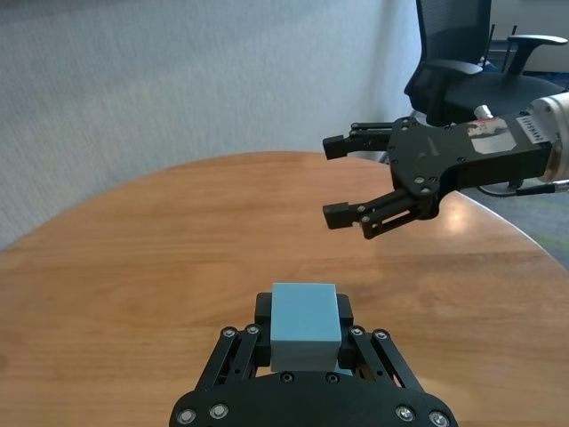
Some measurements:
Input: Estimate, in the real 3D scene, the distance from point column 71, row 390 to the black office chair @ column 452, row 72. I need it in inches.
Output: Just about 57.8in.
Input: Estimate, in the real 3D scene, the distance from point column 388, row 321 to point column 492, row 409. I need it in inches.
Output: Just about 3.5in.
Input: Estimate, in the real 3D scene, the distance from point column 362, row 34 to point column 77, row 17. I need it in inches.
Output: Just about 40.9in.
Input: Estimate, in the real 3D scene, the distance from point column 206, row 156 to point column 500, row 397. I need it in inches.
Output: Just about 22.5in.
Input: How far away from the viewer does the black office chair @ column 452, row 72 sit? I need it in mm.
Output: It's roughly 1290mm from the lens.
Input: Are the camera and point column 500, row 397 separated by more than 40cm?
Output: No
